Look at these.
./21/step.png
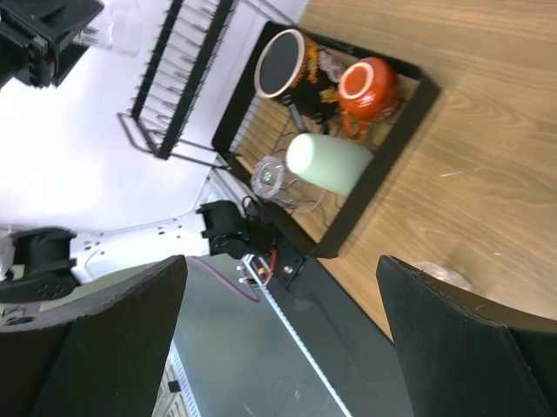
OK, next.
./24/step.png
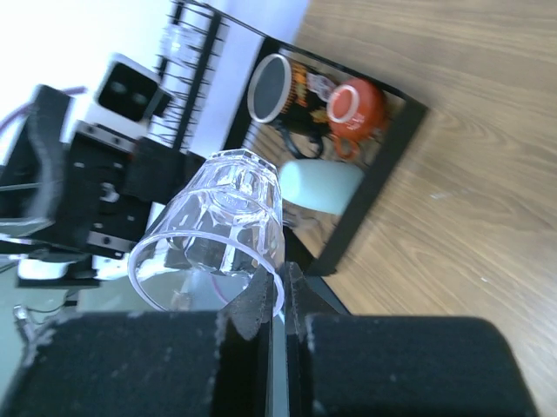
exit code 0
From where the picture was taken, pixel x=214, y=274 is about 157 mm away.
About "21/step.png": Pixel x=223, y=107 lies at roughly 802 mm from the camera.
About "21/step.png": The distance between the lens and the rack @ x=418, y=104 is 428 mm.
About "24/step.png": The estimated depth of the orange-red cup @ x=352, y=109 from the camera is 442 mm.
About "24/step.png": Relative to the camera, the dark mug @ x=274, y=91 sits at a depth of 496 mm.
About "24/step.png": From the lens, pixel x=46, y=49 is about 588 mm away.
